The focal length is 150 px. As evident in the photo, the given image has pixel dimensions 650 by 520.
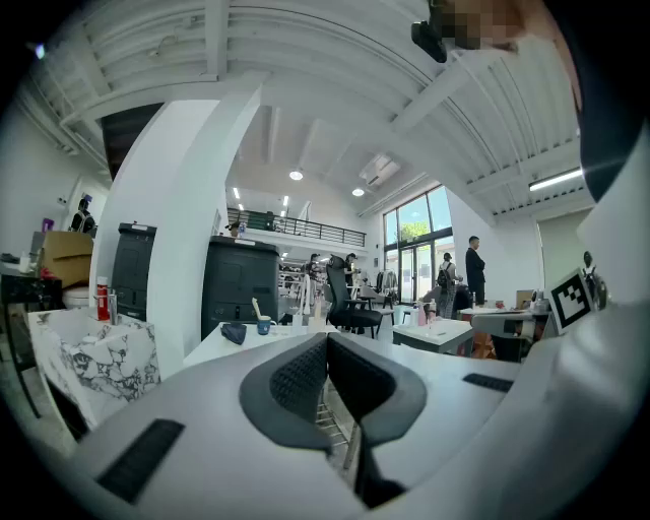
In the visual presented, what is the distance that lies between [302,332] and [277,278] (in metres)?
0.428

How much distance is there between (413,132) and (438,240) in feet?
14.759

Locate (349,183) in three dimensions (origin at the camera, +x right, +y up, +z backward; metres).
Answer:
(1.058, 3.376, -6.276)

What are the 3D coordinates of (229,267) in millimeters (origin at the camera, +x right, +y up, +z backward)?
(-614, -48, -882)

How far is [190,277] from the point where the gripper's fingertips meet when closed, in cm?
84.1

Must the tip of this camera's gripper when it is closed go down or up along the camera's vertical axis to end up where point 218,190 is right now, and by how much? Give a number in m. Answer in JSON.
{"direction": "up", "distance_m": 0.488}

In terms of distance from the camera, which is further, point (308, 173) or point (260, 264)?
point (308, 173)

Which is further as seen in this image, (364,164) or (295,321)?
(364,164)

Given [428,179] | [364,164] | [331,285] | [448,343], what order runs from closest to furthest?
1. [448,343]
2. [331,285]
3. [428,179]
4. [364,164]

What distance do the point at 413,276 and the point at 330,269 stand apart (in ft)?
15.864

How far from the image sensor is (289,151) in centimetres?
509.9

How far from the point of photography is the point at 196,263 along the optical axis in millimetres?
665

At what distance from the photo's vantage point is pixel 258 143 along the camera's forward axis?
463.9cm

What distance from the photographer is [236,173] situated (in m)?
5.177

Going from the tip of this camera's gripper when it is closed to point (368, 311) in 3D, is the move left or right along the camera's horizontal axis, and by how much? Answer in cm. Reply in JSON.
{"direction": "right", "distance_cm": 47.9}

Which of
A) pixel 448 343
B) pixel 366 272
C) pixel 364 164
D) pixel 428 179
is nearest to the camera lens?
pixel 448 343

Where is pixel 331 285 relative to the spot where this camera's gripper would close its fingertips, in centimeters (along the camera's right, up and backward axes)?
(5.5, -22.4, -152.1)

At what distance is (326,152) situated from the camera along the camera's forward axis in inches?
197.31

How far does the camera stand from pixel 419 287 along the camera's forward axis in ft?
16.434

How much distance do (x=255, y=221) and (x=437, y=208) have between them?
6861 mm

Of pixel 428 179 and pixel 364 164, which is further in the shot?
pixel 364 164

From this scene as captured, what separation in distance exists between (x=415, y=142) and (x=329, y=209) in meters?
5.493

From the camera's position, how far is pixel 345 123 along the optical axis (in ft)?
4.002

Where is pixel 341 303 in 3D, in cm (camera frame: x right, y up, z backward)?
(18.0, -48.4, -168.2)

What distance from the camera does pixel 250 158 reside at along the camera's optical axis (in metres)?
5.242

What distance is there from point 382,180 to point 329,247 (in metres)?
3.496

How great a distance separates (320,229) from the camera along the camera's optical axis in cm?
661.1
